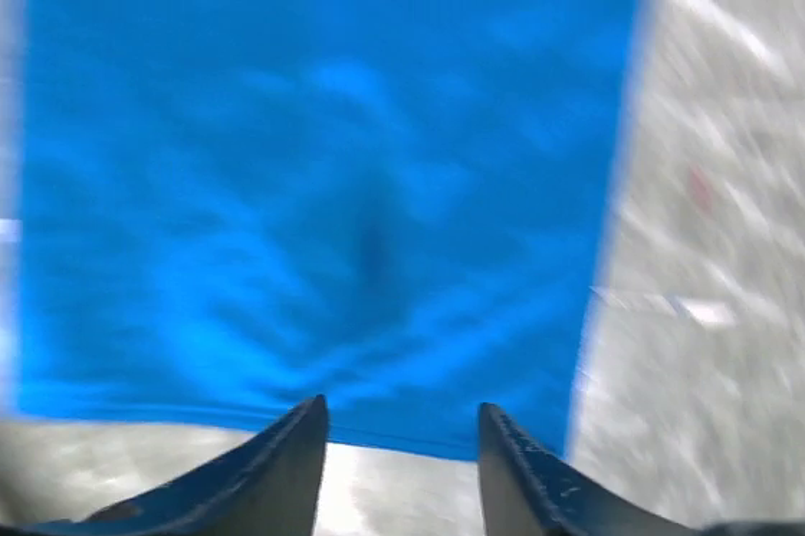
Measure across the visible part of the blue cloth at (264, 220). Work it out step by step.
True span ≈ 23.8 cm
Endpoints: (20, 213), (602, 231)
Span in the image = √((602 − 20)² + (231 − 213)²) = 582 px
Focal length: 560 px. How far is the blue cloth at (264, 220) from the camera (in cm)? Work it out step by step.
Distance = focal length × true span ÷ span in the image = 560 × 23.8 ÷ 582 = 22.9 cm
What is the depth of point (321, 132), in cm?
22.3
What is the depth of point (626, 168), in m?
0.227
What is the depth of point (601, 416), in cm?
24.6
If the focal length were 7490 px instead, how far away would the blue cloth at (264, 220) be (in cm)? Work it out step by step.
Distance = focal length × true span ÷ span in the image = 7490 × 23.8 ÷ 582 = 306.3 cm
